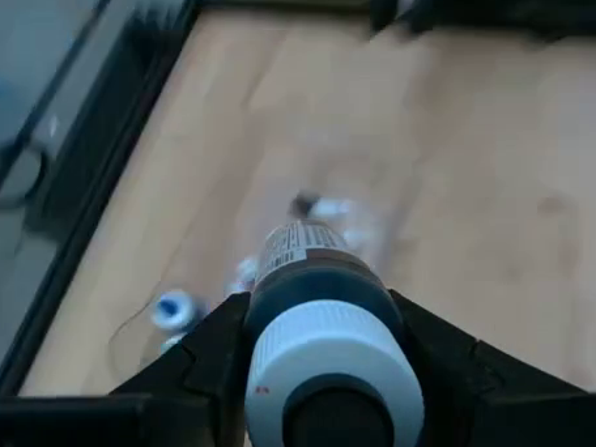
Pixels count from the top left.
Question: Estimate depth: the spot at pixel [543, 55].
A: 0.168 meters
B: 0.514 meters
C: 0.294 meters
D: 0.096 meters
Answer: B

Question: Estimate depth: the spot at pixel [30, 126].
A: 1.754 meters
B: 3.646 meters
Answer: A

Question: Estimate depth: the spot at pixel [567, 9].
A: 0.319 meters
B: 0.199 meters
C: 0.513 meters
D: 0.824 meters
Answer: C

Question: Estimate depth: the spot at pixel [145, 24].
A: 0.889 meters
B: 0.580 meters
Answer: B

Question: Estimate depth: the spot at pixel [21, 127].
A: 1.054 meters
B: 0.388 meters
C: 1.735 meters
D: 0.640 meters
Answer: C

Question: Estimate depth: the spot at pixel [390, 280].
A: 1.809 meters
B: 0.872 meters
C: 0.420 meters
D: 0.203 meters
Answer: C

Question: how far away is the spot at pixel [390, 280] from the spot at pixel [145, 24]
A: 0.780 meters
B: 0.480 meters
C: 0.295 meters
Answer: B

